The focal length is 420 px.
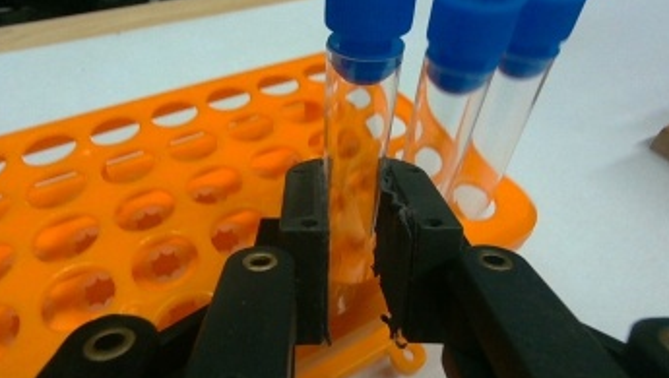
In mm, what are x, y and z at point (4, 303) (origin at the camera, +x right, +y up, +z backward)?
(-84, -29, -102)

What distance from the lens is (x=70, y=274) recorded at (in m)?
0.109

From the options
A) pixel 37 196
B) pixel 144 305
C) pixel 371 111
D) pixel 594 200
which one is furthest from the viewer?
pixel 594 200

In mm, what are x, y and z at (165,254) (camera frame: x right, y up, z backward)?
(-48, -19, -118)

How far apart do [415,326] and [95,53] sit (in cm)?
29.6

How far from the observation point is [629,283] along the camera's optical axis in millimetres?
175

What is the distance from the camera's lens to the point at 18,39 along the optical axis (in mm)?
329

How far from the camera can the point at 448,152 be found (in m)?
0.086

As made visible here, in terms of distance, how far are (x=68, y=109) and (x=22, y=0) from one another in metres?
1.725

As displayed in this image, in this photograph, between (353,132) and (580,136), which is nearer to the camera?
(353,132)

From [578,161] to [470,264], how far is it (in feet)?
0.625

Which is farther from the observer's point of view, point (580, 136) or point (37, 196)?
point (580, 136)

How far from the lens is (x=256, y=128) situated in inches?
6.24

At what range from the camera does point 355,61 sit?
67 millimetres

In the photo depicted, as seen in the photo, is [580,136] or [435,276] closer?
[435,276]

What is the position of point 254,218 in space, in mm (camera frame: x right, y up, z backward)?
(-24, -9, -127)

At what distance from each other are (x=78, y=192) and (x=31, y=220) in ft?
0.051

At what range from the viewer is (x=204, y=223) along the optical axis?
4.85 inches

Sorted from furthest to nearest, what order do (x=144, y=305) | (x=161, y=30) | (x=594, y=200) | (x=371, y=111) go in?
(x=161, y=30)
(x=594, y=200)
(x=144, y=305)
(x=371, y=111)

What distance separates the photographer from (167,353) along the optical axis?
0.063 metres

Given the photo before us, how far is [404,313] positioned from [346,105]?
0.041m

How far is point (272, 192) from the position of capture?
0.440 ft

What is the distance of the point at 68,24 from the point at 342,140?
1.267ft
